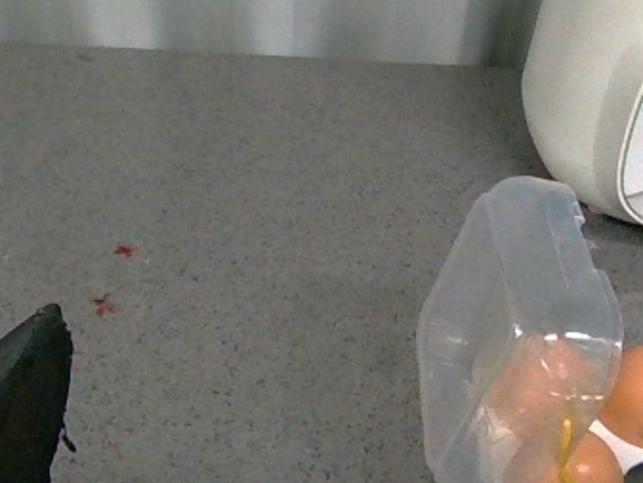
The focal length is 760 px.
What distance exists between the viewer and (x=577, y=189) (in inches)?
19.02

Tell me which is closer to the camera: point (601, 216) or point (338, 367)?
point (338, 367)

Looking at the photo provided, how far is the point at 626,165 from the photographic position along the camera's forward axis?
434 mm

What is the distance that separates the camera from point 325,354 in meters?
0.394

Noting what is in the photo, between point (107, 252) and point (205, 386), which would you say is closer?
point (205, 386)

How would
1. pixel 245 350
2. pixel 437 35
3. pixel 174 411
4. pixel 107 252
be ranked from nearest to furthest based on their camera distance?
1. pixel 174 411
2. pixel 245 350
3. pixel 107 252
4. pixel 437 35

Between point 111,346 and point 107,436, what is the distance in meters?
0.056

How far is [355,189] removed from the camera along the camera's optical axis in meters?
0.521

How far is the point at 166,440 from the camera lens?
1.134ft

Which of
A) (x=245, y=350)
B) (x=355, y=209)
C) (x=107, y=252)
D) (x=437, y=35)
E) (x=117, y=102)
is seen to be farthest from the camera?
(x=437, y=35)

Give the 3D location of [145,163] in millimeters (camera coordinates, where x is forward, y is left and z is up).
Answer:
(535, 124, 56)

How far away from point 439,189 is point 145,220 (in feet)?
0.653

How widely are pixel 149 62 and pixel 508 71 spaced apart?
0.335 meters

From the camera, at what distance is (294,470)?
336 mm

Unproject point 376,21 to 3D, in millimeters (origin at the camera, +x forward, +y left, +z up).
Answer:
(665, -49, 195)

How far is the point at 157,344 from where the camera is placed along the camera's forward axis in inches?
15.46

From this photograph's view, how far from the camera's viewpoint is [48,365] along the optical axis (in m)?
0.093

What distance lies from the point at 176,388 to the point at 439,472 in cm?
15.2

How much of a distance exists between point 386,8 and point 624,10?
0.921 feet

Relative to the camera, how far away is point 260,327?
407 mm

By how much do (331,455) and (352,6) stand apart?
435 millimetres

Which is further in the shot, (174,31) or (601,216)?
(174,31)

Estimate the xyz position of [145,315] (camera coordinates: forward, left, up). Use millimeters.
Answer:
(409, 94, -39)
